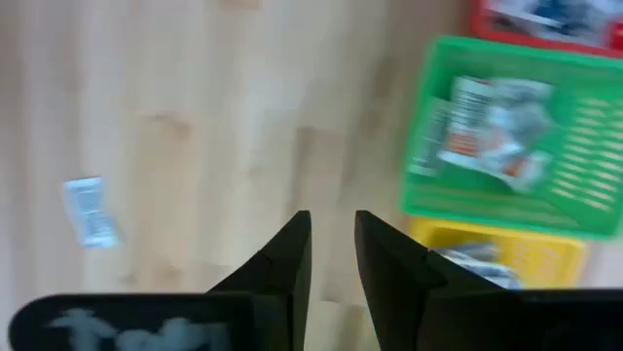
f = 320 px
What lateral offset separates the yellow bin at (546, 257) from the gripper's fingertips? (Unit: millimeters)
right: 179 millimeters
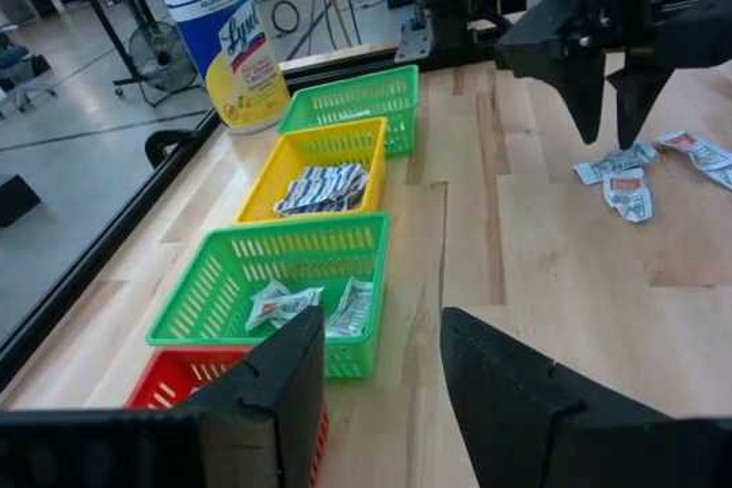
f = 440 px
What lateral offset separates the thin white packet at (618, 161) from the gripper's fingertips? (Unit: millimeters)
right: 223 millimeters
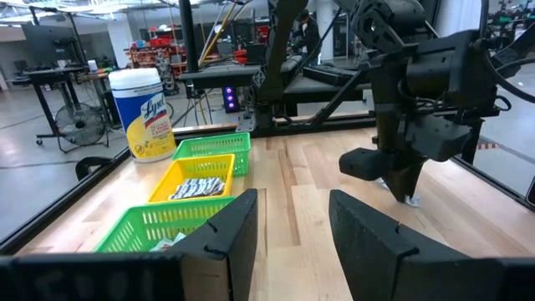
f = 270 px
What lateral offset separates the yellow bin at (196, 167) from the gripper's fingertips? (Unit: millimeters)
left: 151 millimeters
